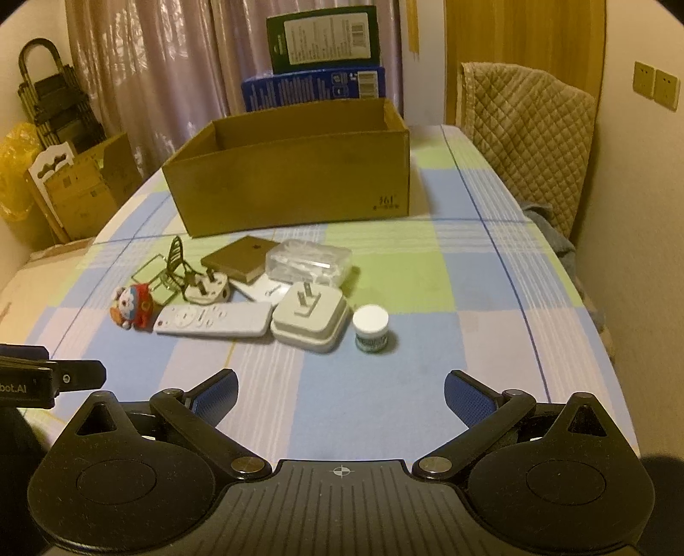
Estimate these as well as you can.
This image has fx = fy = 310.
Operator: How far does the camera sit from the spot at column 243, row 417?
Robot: 25.2 cm
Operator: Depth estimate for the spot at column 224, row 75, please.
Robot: 122.4 cm
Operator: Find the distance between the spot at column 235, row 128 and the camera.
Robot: 52.3 cm
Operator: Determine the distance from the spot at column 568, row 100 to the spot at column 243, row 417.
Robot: 96.8 cm
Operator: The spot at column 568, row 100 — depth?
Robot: 56.0 cm
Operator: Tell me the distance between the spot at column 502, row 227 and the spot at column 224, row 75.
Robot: 151.3 cm
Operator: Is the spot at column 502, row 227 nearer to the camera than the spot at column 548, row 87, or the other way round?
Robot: the spot at column 502, row 227
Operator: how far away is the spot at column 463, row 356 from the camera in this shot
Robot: 27.5 cm
